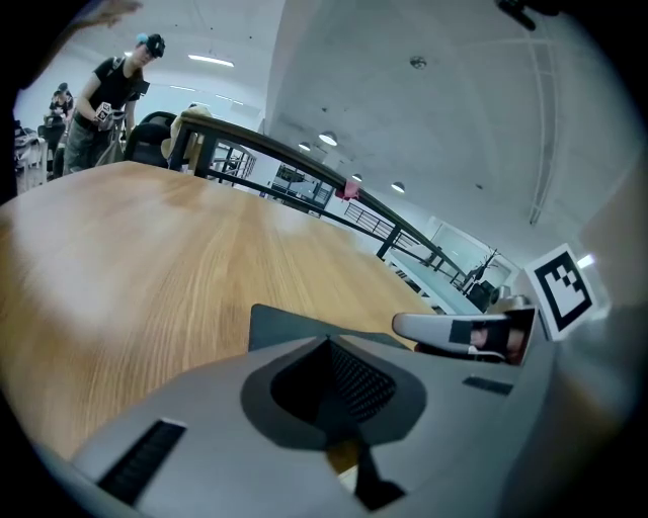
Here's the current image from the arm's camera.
Q: Pixel (358, 310) and pixel (326, 135): which one is nearer to the camera?
1) pixel (326, 135)
2) pixel (358, 310)
A: 2
Q: quick q: pixel (388, 320) under 20 centimetres from the cam?
1) No
2) Yes
A: 1
Q: the depth at pixel (203, 234)?
1) 21.1 centimetres
2) 13.3 centimetres
A: 1
Q: which is nearer, pixel (261, 295) or pixel (330, 135)
1) pixel (261, 295)
2) pixel (330, 135)
A: 1
Q: Depth estimate for pixel (382, 307), please.
1) 28.7 centimetres
2) 8.0 centimetres
3) 15.2 centimetres
A: 1
Q: Any idea how far pixel (326, 135) is from pixel (388, 320)?
1) 1020.6 centimetres
2) 521.0 centimetres
3) 1999.5 centimetres
A: 2
